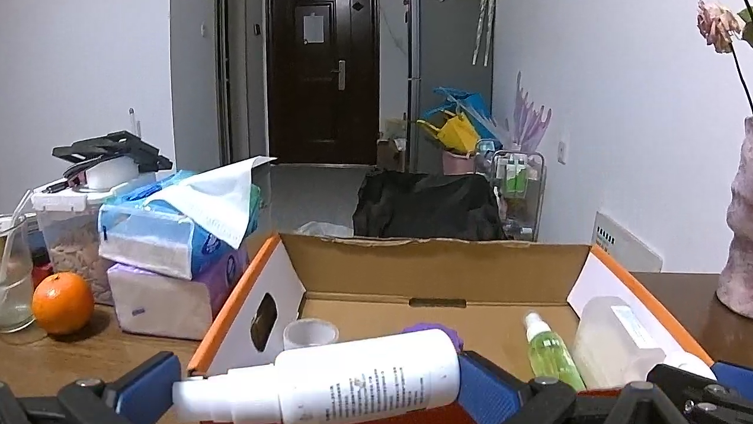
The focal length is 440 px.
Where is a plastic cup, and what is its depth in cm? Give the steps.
Location: (309, 332)
Edges: (283, 336), (337, 328)
Apparent size = sqrt((337 - 283)^2 + (336 - 328)^2) = 55 px
Physical size ≈ 4.4 cm
Distance from the camera = focal length * physical size / apparent size = 440 * 4.4 / 55 = 35.2 cm
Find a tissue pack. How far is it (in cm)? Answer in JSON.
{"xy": [144, 233], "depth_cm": 35.2}
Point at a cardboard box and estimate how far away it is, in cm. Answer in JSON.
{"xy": [368, 286], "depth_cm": 44.2}
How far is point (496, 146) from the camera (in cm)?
211.7
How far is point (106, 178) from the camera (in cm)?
41.4
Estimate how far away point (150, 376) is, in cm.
12.0
